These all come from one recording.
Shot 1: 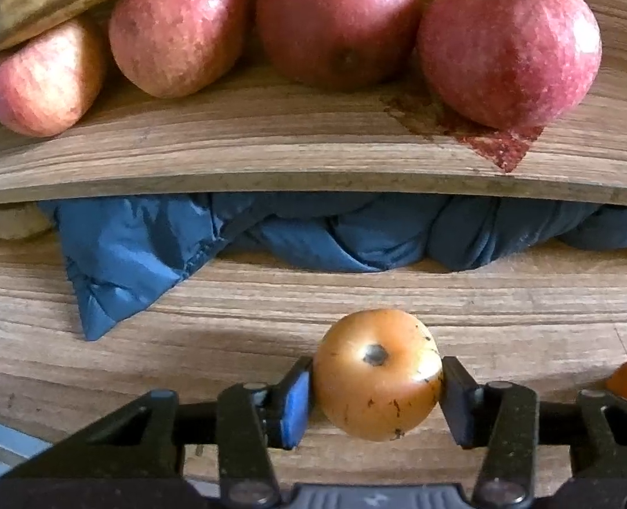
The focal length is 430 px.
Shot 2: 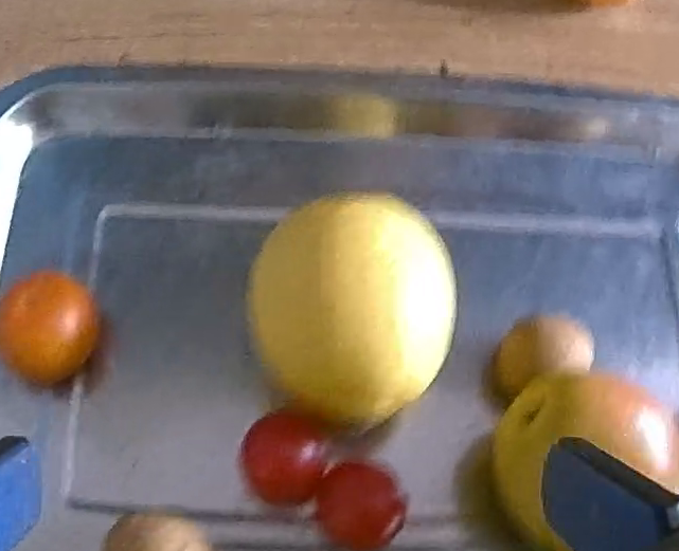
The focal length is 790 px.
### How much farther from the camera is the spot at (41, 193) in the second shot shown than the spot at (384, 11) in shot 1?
125 mm.

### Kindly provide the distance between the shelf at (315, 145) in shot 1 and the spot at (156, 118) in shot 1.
77 mm.

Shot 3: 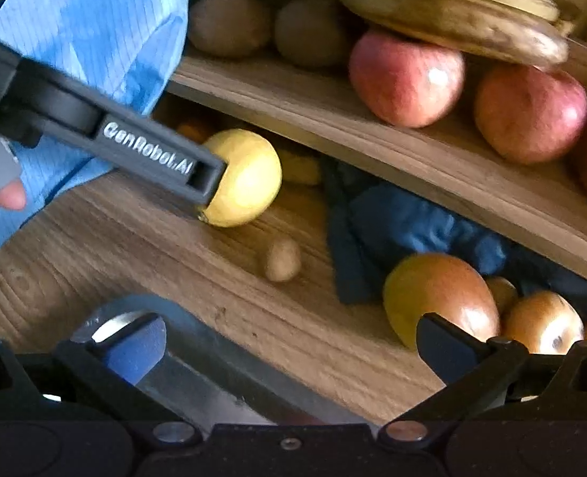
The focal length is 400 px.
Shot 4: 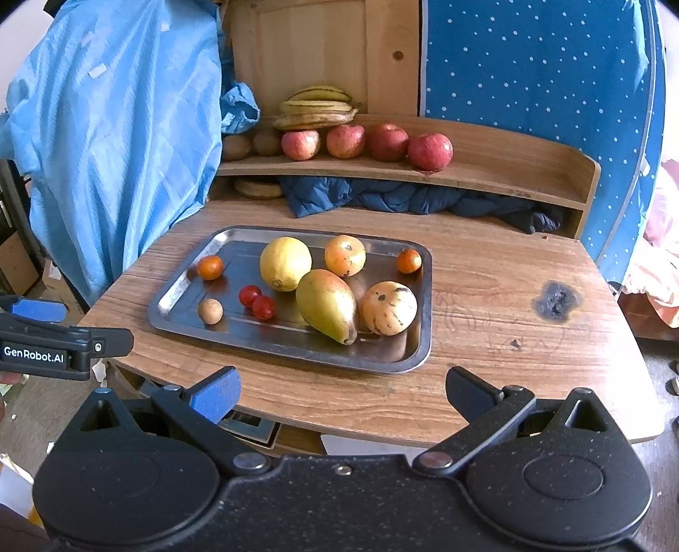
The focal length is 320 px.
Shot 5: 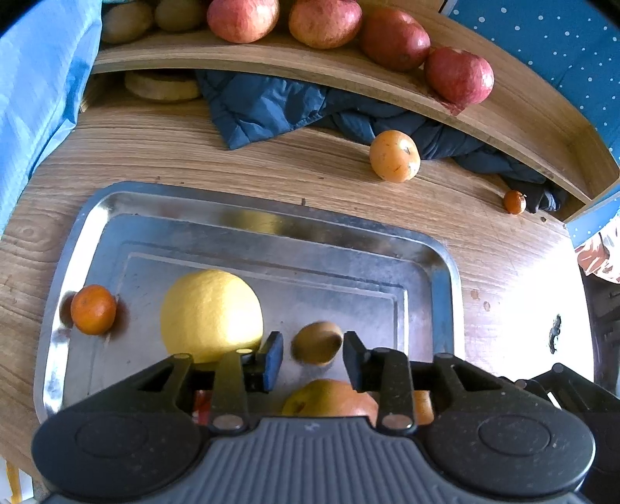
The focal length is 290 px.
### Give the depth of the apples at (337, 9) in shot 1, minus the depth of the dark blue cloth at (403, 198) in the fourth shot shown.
-334 mm.

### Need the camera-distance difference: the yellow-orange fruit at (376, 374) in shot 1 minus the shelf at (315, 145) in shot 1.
-38 mm.

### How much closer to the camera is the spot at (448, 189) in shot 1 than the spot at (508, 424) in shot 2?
56 mm.

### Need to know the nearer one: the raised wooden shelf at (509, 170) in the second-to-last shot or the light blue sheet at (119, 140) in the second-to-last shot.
The light blue sheet.

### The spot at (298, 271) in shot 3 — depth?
227 mm.

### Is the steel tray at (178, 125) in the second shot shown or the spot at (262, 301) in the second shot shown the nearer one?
The spot at (262, 301) in the second shot shown.

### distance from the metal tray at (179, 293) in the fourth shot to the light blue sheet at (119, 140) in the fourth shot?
259 mm.

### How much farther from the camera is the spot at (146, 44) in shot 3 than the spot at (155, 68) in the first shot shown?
62 mm.

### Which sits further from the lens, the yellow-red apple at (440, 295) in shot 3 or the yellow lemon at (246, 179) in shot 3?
The yellow lemon.

